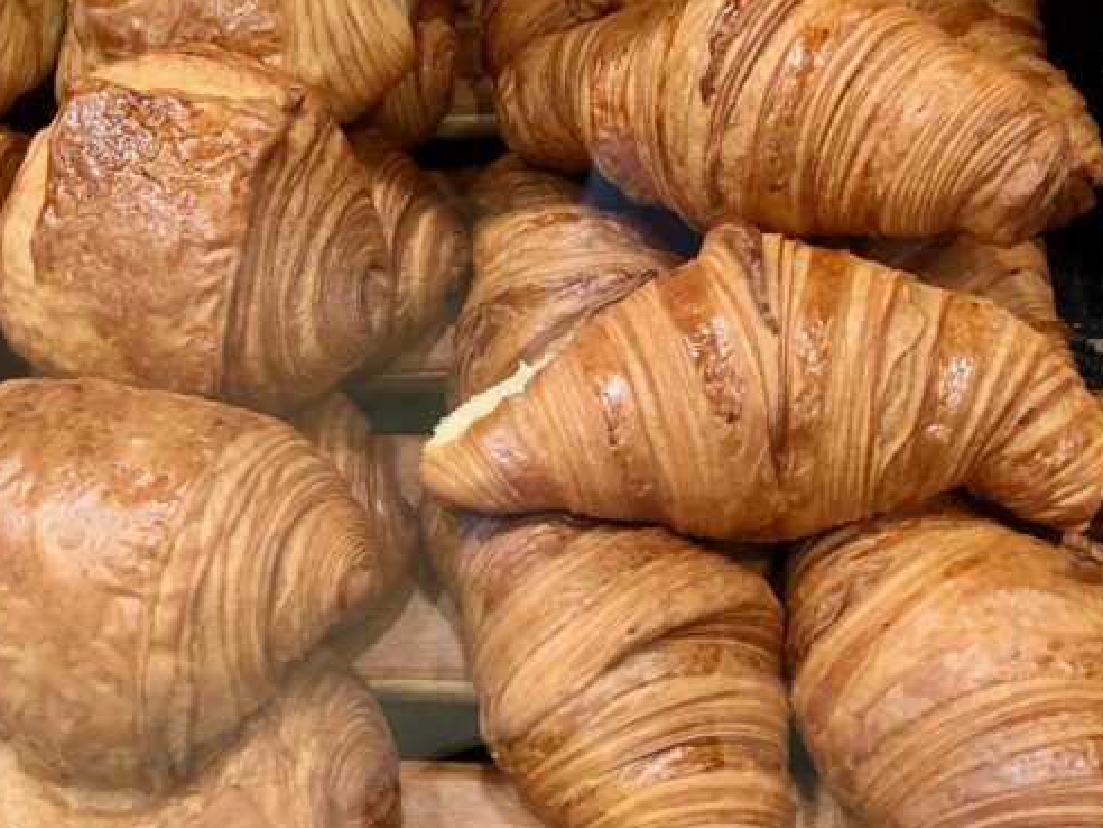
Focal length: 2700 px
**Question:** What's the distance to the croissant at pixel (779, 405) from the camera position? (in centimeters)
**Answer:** 62.1 cm.

